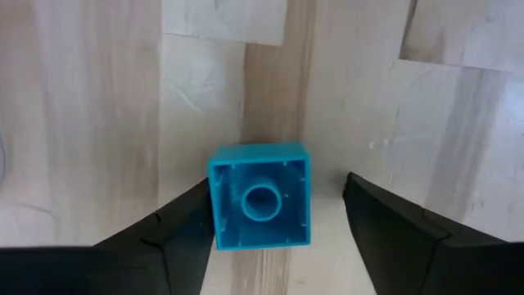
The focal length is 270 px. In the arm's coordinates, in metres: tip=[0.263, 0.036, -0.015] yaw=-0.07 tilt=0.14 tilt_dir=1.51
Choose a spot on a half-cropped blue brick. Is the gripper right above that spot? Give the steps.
Half-cropped blue brick: at (259, 172)
Where the gripper would land: (286, 190)
Gap right in the image ~ -0.011 m
Gap up in the image ~ 0.014 m
Image right, in the arm's axes = (cos(yaw), sin(yaw)) = (cos(-0.07), sin(-0.07)) = (0.998, -0.070)
Image up, in the arm's axes = (-sin(yaw), cos(yaw)) = (0.070, 0.998)
Move = gap right * image right + gap up * image up = -0.011 * (0.998, -0.070) + 0.014 * (0.070, 0.998) = (-0.010, 0.015) m
New position = tip + move = (0.263, 0.036) + (-0.010, 0.015) = (0.253, 0.051) m
Distance to move = sqrt((-0.010)**2 + 0.015**2) = 0.018 m
Lined up (within 0.02 m)? 0.018 < 0.02, so yes
